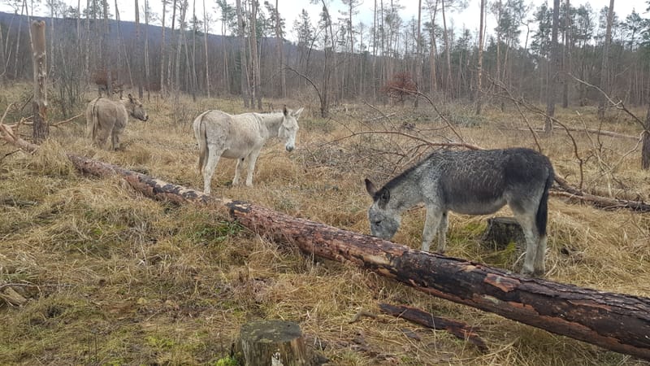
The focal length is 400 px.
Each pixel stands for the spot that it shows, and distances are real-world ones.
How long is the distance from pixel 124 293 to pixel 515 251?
4.73m

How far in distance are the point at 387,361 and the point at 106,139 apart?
1116 cm

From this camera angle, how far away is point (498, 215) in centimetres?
656

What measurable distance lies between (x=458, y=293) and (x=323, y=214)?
128 inches

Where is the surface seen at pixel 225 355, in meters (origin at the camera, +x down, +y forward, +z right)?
(1.27, 2.97, -0.73)

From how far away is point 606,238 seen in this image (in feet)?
18.7

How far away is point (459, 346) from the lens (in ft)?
10.9

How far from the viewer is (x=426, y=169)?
17.4ft

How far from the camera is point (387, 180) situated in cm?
838

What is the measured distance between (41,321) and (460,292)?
11.9ft

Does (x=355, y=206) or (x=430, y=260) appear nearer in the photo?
(x=430, y=260)

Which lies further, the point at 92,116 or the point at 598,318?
the point at 92,116

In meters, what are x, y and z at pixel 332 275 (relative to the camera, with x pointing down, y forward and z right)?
(1.05, 4.58, 0.09)

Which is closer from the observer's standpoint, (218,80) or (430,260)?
(430,260)

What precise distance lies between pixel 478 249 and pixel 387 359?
3079mm

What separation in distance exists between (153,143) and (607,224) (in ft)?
40.0

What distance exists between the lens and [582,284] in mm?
4688

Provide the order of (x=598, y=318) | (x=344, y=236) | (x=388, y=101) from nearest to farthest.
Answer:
(x=598, y=318) → (x=344, y=236) → (x=388, y=101)

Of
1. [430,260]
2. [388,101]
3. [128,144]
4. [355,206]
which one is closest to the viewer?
[430,260]

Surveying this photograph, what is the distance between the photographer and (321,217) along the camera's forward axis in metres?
6.45

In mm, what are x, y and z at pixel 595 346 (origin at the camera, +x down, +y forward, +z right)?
(1293, 3205, 2151)

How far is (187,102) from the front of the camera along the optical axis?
28.7 m

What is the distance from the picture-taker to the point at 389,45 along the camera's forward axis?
41.7 m
